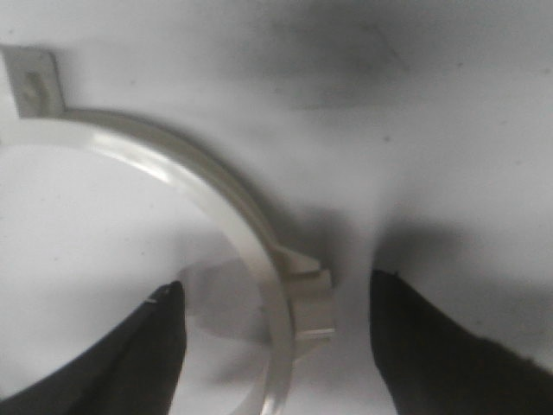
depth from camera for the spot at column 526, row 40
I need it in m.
Looks like 0.107 metres.
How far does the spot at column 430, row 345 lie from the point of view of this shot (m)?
That's 0.083 metres.
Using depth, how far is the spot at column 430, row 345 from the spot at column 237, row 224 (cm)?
That's roughly 5.0 centimetres.
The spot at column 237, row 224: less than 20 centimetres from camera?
Yes
